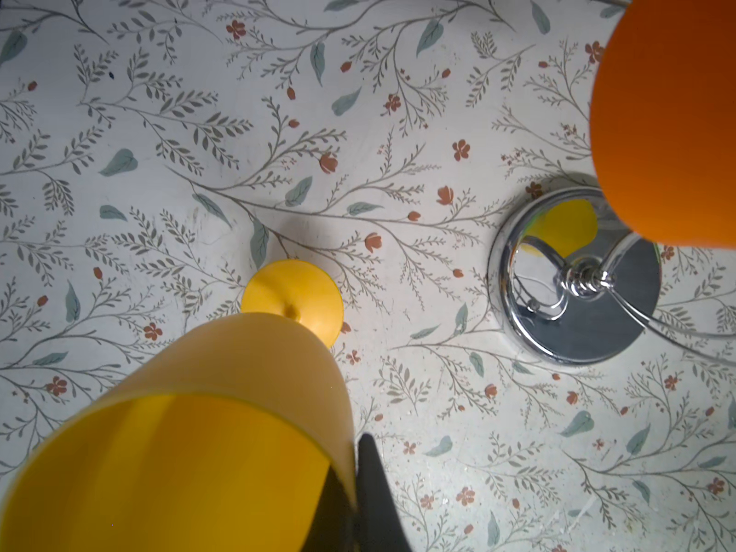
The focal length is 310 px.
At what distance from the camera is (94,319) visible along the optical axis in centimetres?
25.1

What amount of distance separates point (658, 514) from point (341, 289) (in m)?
0.362

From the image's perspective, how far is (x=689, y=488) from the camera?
309 mm

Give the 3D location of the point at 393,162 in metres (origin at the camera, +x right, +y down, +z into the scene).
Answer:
(0.022, -0.093, 0.272)

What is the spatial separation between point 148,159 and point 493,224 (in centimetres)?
30.1

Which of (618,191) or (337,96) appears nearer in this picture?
(618,191)

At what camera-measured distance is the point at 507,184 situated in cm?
28.2

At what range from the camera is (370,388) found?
276 mm

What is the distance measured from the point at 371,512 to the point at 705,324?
1.300ft

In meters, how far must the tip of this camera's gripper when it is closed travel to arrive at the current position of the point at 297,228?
0.202

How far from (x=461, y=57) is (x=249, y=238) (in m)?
0.236

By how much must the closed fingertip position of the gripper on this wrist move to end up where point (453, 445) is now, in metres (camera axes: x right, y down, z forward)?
(0.083, 0.093, 0.192)

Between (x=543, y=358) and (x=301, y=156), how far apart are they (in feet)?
0.869

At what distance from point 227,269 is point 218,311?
3.5 cm

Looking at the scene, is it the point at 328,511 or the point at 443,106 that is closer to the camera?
the point at 328,511

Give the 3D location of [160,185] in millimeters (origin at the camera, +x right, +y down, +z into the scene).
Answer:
(-175, -71, 253)

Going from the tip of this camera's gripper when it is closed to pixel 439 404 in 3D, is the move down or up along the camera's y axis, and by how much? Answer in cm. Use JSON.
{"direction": "down", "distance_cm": 5.7}

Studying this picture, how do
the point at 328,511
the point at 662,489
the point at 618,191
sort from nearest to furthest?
the point at 328,511 < the point at 618,191 < the point at 662,489

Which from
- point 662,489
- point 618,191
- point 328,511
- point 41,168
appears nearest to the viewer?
point 328,511

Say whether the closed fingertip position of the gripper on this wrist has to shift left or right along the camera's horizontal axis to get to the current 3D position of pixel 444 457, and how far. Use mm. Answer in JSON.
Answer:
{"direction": "right", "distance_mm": 74}

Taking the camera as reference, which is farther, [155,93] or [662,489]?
[662,489]

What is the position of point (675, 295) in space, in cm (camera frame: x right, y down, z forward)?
(28.6, 1.7, 30.2)

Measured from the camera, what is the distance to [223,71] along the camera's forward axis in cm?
25.5

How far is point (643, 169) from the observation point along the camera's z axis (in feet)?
0.312

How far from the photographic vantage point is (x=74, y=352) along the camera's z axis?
0.250 metres

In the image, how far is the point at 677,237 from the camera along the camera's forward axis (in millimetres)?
101

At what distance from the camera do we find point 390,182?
272 millimetres
